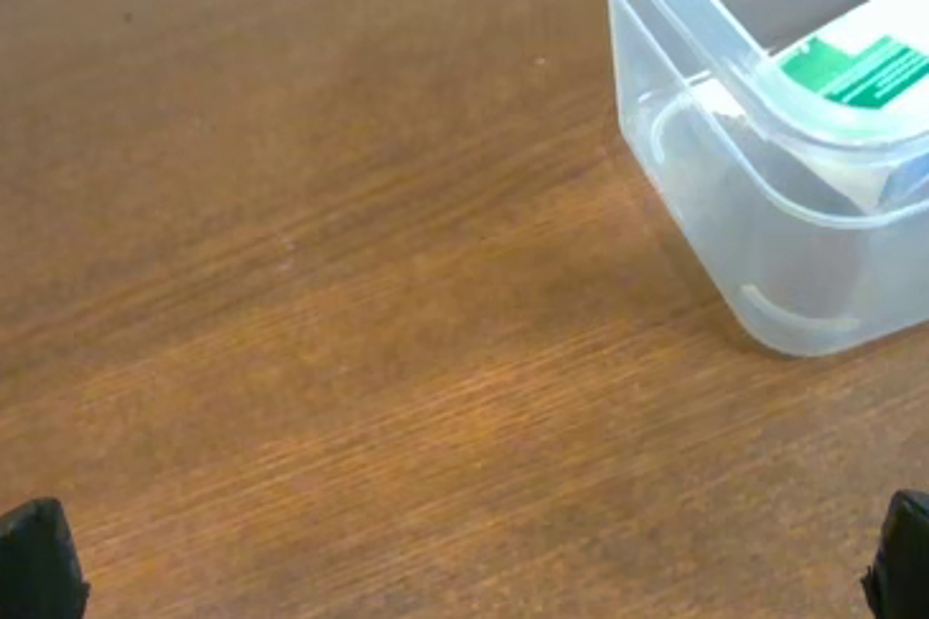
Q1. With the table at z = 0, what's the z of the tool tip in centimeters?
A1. 11.3

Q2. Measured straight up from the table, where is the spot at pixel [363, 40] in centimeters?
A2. 0.0

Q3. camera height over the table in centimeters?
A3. 20.8

